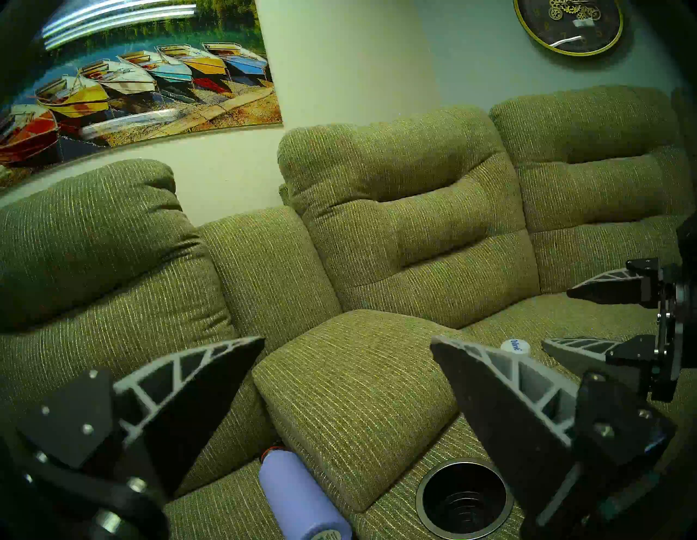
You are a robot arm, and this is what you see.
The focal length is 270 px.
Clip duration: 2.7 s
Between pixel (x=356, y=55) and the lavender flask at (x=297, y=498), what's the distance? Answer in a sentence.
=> Measured point to point, pixel (x=356, y=55) and the lavender flask at (x=297, y=498) are 159.9 cm apart.
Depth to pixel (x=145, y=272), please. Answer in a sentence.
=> Measured from the camera, pixel (x=145, y=272) is 46.0 cm away.
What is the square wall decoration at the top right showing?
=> The wall decoration at the top right is round, not square, and it shows a gold-coloured design on a dark background.
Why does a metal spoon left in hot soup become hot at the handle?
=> Metal conducts heat well, so heat travels from the soup along the spoon to the handle.
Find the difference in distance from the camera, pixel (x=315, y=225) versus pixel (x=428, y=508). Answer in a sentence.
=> Subtracting the depth of pixel (x=428, y=508) from that of pixel (x=315, y=225) gives 48.3 cm.
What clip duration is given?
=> 2.7 seconds
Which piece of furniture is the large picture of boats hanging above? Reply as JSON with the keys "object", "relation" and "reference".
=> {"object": "picture of boats", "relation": "above", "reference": "sofa"}
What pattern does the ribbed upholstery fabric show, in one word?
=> Stripes
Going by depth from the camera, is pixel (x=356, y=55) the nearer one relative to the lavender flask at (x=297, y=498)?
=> no
